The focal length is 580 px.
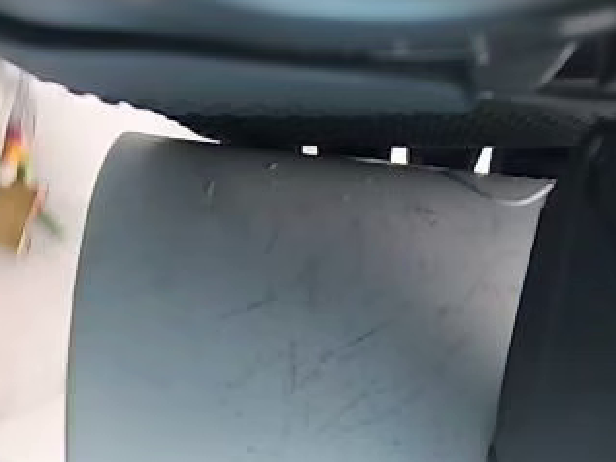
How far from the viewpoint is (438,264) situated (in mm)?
76

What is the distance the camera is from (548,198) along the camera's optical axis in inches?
2.34

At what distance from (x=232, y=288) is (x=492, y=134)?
0.040 metres

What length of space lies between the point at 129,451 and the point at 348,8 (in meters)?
0.056

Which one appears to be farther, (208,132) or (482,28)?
(208,132)

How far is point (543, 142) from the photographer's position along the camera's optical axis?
0.244 feet

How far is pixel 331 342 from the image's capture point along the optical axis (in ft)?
0.239

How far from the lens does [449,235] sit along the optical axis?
0.255 ft

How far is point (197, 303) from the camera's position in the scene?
74 mm

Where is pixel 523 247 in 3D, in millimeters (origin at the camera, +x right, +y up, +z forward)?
(29, -2, 76)

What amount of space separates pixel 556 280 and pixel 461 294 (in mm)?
19

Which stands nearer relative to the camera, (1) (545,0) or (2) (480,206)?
(1) (545,0)

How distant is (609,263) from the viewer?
5.0 cm

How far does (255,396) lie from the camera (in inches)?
2.80

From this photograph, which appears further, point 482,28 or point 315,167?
point 315,167

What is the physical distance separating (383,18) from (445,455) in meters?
0.051

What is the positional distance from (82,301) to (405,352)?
0.040 m

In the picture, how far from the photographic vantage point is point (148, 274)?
0.075m

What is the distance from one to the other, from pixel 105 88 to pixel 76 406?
0.038 meters

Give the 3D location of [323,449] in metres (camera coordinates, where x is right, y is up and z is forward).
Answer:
(0.002, -0.027, 0.070)

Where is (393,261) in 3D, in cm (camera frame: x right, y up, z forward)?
(1.1, -0.4, 7.6)
